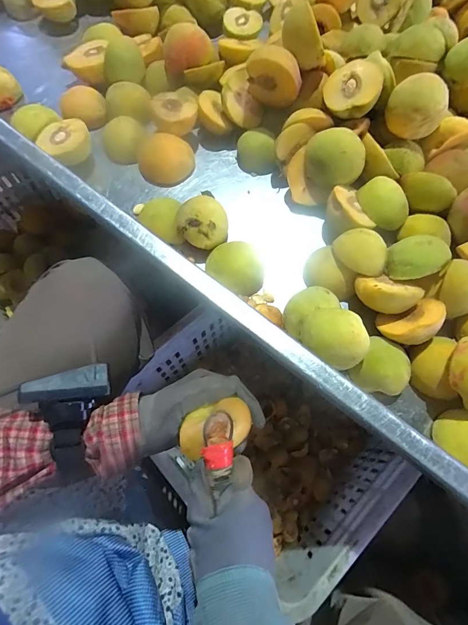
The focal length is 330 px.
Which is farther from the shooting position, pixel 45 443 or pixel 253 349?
pixel 253 349

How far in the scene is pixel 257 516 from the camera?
0.258 m

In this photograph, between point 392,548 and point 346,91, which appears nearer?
point 346,91

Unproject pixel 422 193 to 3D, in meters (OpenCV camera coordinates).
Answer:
(0.204, -0.128, 0.346)

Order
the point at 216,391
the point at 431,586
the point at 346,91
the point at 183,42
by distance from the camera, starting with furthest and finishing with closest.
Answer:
the point at 431,586, the point at 183,42, the point at 346,91, the point at 216,391

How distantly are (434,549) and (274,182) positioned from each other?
0.725 m

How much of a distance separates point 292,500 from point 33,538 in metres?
0.358

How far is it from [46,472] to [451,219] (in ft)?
1.524

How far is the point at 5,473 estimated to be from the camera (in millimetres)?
278

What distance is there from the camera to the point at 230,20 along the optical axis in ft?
1.572

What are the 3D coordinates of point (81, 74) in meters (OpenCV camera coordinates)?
(-0.201, -0.313, 0.446)

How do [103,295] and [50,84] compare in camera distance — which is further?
[50,84]

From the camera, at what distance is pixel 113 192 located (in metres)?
0.403

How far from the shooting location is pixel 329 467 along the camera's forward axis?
53.8cm

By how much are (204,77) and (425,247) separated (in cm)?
34.3

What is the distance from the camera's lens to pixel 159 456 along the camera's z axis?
0.416m

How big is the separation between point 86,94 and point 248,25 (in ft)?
0.839

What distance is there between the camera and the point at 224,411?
0.296m

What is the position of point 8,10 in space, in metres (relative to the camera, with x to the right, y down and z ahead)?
(-0.340, -0.457, 0.517)

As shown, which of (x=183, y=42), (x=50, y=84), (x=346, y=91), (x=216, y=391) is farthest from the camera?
(x=50, y=84)

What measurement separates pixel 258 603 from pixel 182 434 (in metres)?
0.130

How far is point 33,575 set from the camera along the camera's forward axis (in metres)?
0.289

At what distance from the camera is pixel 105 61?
0.428m
